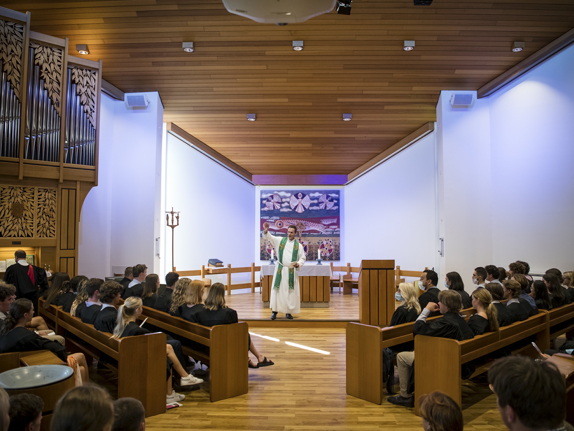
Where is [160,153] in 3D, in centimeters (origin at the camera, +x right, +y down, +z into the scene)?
(-233, -115, 787)

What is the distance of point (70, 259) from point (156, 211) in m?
1.78

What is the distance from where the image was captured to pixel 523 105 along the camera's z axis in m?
6.79

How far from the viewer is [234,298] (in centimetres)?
988

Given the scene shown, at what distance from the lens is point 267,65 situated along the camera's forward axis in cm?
676

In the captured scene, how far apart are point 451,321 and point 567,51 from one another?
198 inches

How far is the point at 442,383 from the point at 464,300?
189cm

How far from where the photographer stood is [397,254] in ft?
32.2

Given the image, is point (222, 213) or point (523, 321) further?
point (222, 213)

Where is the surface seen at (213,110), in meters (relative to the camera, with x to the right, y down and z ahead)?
(-1.44, -2.04, 8.32)

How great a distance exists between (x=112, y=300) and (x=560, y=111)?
21.3ft

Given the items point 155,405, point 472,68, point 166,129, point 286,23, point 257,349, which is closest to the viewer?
point 286,23

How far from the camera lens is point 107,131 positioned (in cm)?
761

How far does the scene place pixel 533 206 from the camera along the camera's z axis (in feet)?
21.9

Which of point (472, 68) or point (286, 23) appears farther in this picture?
point (472, 68)

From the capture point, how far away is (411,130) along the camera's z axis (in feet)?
30.1

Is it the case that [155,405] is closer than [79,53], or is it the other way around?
[155,405]

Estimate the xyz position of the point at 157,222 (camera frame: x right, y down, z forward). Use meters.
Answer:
(-2.34, 0.13, 7.72)

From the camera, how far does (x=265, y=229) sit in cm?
661

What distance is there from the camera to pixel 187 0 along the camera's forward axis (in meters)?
5.42

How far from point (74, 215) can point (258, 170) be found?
6104 millimetres

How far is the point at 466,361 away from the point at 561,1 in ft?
15.7

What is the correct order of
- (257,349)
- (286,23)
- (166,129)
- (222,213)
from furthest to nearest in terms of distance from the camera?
(222,213)
(166,129)
(257,349)
(286,23)
